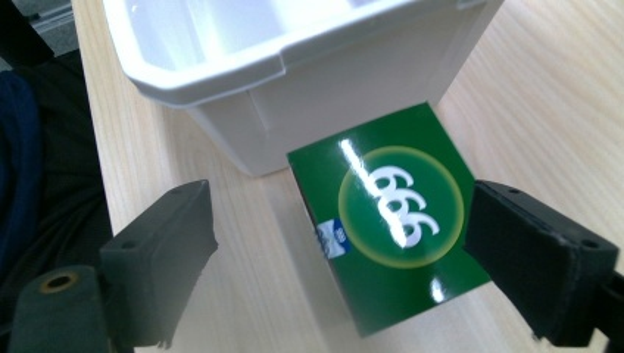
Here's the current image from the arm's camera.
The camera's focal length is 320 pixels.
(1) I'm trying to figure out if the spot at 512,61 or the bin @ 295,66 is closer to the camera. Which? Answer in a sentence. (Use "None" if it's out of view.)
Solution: Of the spot at 512,61 and the bin @ 295,66, nearest the camera position is the bin @ 295,66.
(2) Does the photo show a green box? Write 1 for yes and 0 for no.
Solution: 1
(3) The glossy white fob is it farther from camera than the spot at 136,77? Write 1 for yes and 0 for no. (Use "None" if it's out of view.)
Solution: None
